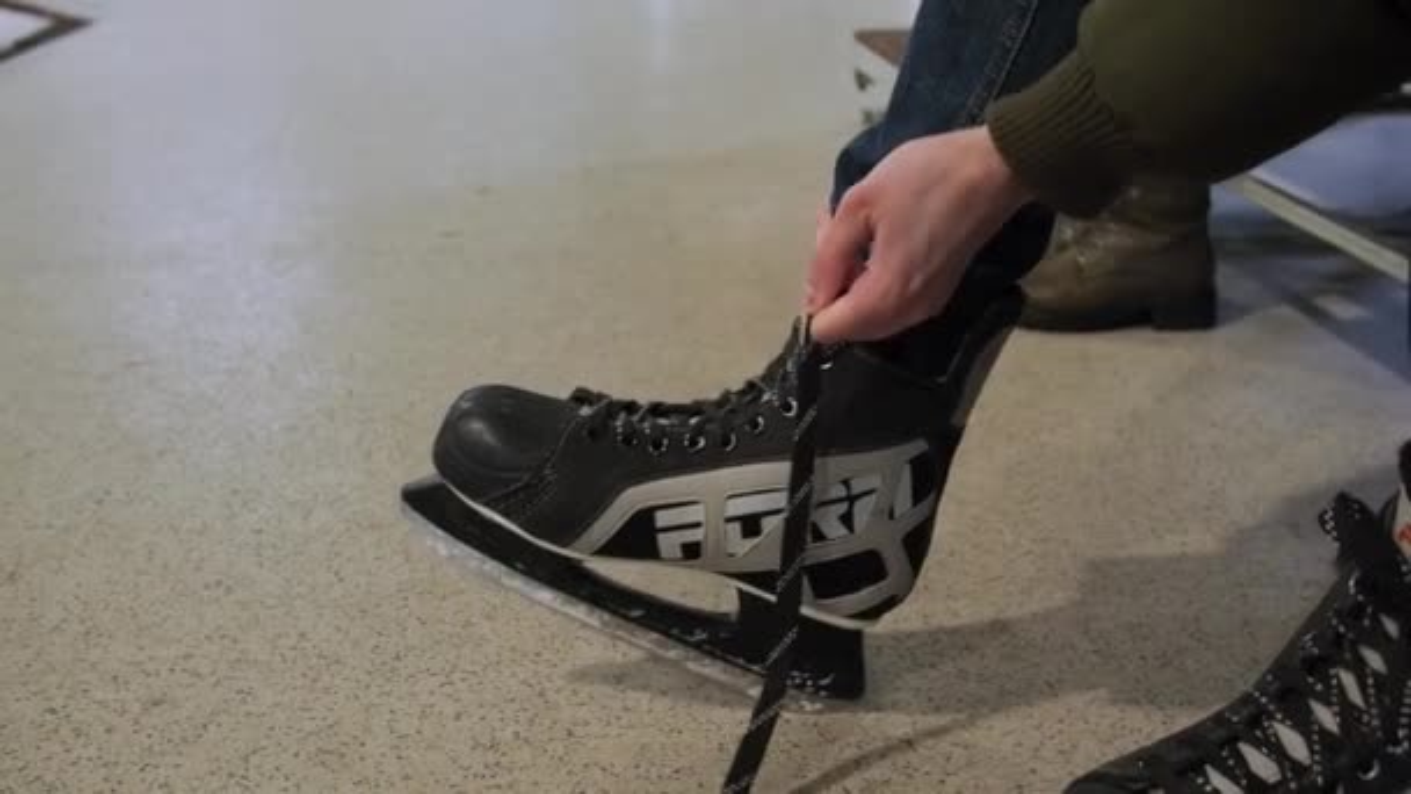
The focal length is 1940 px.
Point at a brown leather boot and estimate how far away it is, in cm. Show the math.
Location: (1129, 265)
Opposite edges: (1019, 321), (1207, 233)
Size in the image = sqrt((1207 - 1019)^2 + (321 - 233)^2) = 208 px
Physical size: about 17.0 cm
Depth = focal length * physical size / size in the image = 1940 * 17.0 / 208 = 158.6 cm
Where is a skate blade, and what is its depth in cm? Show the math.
Location: (639, 611)
Opposite edges: (402, 509), (862, 690)
Size in the image = sqrt((862 - 402)^2 + (690 - 509)^2) = 494 px
Physical size: about 28.2 cm
Depth = focal length * physical size / size in the image = 1940 * 28.2 / 494 = 110.7 cm
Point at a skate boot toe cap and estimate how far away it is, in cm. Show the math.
Location: (500, 437)
Opposite edges: (437, 467), (569, 402)
Size in the image = sqrt((569 - 437)^2 + (467 - 402)^2) = 147 px
Physical size: about 8.3 cm
Depth = focal length * physical size / size in the image = 1940 * 8.3 / 147 = 109.5 cm
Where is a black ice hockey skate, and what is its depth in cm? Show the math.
Location: (715, 495)
Opposite edges: (414, 514), (948, 467)
Size in the image = sqrt((948 - 414)^2 + (514 - 467)^2) = 536 px
Physical size: about 29.7 cm
Depth = focal length * physical size / size in the image = 1940 * 29.7 / 536 = 107.5 cm
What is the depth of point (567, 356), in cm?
152.2
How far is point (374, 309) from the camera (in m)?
1.601
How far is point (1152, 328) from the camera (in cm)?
160.8
